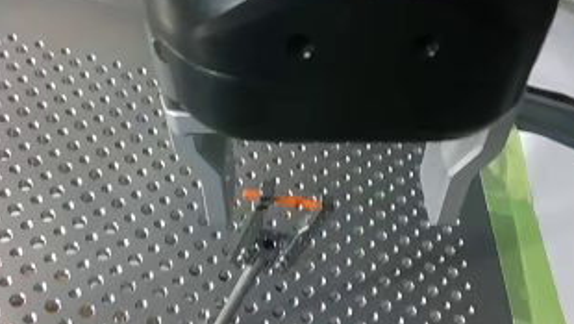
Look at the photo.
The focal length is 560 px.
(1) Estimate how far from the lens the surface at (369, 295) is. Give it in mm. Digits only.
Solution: 405
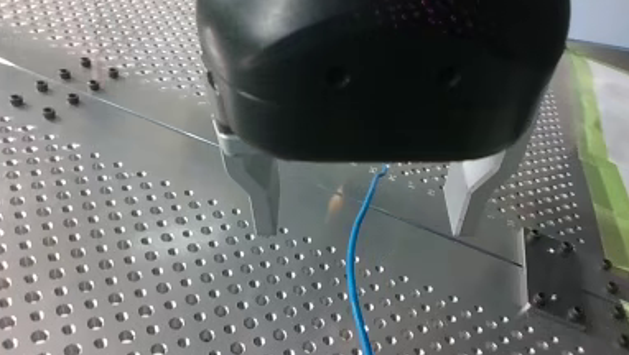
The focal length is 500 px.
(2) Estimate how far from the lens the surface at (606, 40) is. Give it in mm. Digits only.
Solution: 991
